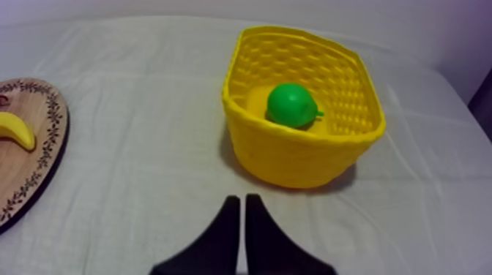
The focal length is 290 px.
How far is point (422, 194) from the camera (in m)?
0.363
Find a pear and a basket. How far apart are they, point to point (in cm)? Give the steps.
Pear: at (291, 103), depth ~ 35.3 cm
Basket: at (292, 157), depth ~ 27.4 cm
Difference in the image plane ~ 6.3 cm
Depth difference = 35.3 - 27.4 = 7.9 cm
Straight-line distance = sqrt(difference in the image plane**2 + depth difference**2) = sqrt(6.3**2 + 7.9**2) = 10.1 cm
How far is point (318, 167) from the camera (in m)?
0.285
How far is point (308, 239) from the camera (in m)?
0.289
